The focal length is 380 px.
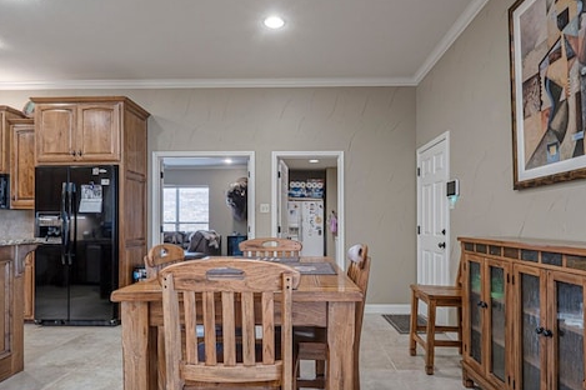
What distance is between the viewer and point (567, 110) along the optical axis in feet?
6.56

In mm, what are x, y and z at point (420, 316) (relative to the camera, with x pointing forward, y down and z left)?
(4298, 1407, -1468)

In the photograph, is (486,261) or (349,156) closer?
(486,261)

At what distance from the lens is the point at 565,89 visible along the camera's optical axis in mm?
2014

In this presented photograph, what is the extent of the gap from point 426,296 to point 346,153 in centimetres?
227

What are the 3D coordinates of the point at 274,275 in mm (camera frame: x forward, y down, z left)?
(1231, 265, 61)

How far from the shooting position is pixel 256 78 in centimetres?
460

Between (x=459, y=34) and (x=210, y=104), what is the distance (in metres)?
2.78

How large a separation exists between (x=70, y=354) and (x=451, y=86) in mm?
4117

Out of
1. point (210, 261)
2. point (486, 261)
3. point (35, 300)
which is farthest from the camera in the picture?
point (35, 300)

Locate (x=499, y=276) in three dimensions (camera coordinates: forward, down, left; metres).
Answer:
(2.10, 0.46, -1.15)

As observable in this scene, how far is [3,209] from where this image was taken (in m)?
4.34

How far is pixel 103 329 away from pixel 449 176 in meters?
3.81

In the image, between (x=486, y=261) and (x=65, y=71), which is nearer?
(x=486, y=261)

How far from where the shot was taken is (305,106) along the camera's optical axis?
15.3 feet

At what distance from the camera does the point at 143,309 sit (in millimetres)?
1406

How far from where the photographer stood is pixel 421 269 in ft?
14.2

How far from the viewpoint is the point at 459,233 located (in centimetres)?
339

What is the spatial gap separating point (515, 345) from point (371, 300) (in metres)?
2.70

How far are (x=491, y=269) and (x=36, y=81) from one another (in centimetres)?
526

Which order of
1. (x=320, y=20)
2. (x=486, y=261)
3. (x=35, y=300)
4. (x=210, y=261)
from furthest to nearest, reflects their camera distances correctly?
1. (x=35, y=300)
2. (x=320, y=20)
3. (x=486, y=261)
4. (x=210, y=261)

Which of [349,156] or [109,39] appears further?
[349,156]

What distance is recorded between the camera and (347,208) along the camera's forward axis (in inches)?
181
